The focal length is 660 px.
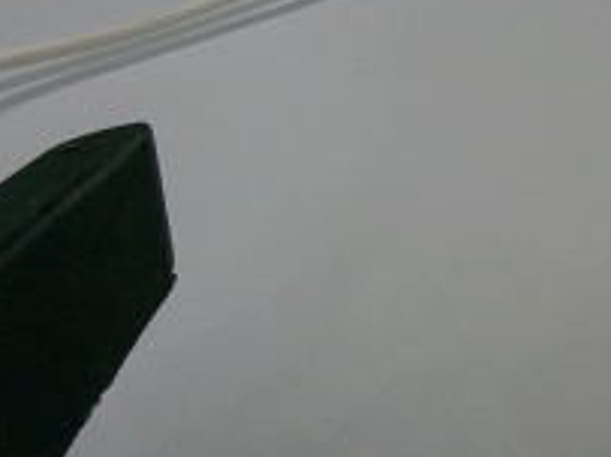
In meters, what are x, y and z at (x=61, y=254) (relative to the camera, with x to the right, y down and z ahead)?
(-0.025, 0.002, 0.074)

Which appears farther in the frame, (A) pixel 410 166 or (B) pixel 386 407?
(A) pixel 410 166

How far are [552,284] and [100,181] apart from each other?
0.15 meters

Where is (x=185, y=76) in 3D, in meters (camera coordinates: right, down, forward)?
(-0.049, -0.064, 0.283)

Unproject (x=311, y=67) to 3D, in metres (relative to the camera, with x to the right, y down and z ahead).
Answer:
(0.003, -0.070, 0.284)

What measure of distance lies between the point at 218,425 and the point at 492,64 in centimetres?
19.3

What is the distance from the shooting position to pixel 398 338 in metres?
0.19

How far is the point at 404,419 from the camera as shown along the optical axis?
16.9 centimetres

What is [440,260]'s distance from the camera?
0.20 metres

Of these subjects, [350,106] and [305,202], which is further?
[350,106]

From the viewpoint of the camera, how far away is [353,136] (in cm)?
25.1

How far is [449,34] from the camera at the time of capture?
0.30 metres

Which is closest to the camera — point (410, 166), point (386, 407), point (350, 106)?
point (386, 407)

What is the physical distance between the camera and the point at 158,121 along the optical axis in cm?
26.2

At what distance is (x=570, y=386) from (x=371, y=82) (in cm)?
15.4

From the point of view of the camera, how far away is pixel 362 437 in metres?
0.17

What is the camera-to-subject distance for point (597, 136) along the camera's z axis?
242mm

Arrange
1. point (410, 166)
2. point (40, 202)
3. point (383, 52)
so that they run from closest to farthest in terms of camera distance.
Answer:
point (40, 202)
point (410, 166)
point (383, 52)

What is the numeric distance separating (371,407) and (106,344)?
104mm

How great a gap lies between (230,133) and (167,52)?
65 millimetres

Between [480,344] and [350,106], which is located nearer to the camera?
[480,344]

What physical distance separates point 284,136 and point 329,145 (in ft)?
0.06

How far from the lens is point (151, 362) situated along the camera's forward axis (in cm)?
18.9
